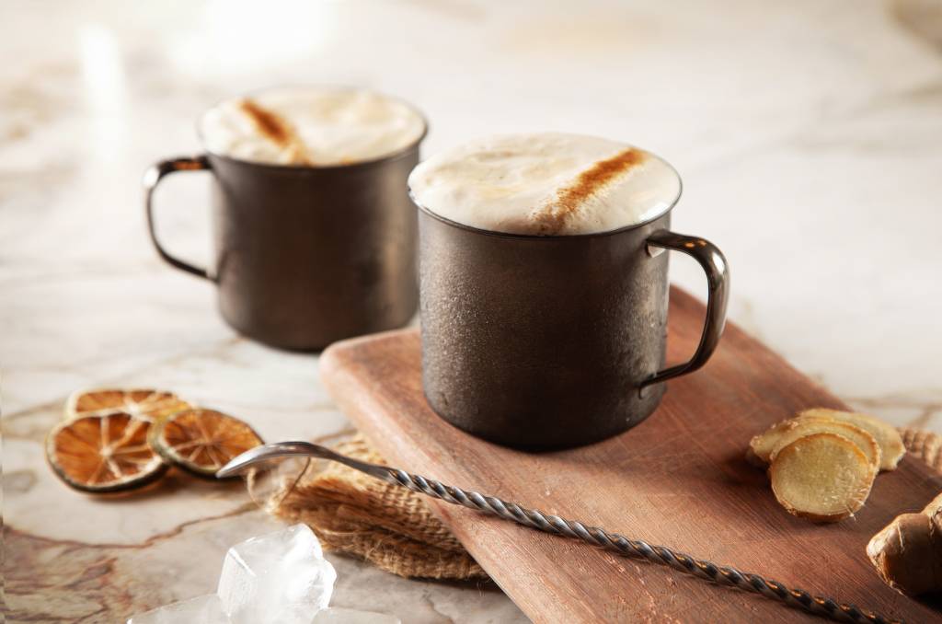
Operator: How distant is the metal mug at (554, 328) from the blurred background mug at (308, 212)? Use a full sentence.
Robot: The 3D distance between the blurred background mug at (308, 212) and the metal mug at (554, 328) comes to 13.9 cm.
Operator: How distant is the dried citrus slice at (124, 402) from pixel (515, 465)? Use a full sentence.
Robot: The 3D distance between pixel (515, 465) and the dried citrus slice at (124, 402) comes to 15.9 cm.
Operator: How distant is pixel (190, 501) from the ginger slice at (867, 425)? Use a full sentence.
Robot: The 3D distance between the ginger slice at (867, 425) and pixel (190, 501) comes to 23.2 cm.
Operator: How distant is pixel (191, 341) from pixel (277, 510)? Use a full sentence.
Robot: The 3D distance between pixel (277, 510) and pixel (191, 341) comes to 14.5 cm.
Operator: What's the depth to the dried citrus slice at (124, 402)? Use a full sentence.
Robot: The dried citrus slice at (124, 402) appears at a camera distance of 61.2 cm.
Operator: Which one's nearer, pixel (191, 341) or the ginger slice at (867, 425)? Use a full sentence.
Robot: Weighing pixel (191, 341) against the ginger slice at (867, 425) for camera distance, the nearer is the ginger slice at (867, 425).
